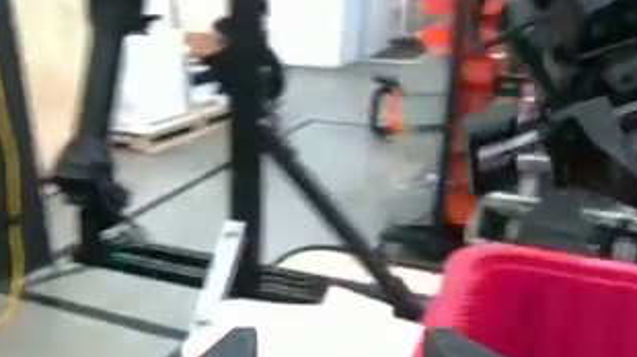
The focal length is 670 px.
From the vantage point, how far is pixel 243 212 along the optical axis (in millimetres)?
815

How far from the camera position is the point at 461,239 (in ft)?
9.533

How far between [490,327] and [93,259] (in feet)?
2.016

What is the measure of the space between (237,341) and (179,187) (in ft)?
11.857

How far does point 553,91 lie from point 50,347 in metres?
2.164

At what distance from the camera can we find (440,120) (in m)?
2.768

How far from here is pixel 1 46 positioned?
2.404 meters

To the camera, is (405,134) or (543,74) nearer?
(543,74)

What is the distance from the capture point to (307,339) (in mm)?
696

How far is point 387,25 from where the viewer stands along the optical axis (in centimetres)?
539.7

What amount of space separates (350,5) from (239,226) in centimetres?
469.6

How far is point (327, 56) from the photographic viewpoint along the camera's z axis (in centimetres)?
538.8

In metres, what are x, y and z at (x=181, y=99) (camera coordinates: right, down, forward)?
(-0.886, -0.504, 4.291)

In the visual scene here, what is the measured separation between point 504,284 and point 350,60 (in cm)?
504.8

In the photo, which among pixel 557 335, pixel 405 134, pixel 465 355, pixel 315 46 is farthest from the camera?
pixel 315 46

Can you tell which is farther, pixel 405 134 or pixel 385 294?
pixel 405 134

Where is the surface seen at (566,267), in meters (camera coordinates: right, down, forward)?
(0.179, 0.066, 0.490)

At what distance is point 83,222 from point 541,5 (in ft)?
2.269

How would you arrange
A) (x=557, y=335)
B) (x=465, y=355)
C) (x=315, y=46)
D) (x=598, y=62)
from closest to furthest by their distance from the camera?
(x=465, y=355), (x=598, y=62), (x=557, y=335), (x=315, y=46)

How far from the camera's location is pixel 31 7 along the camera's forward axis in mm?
3177

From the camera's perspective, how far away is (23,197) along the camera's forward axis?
8.557ft

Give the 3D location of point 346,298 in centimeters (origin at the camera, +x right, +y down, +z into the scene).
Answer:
(3.2, 14.2, 77.6)

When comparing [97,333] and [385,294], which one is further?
[97,333]
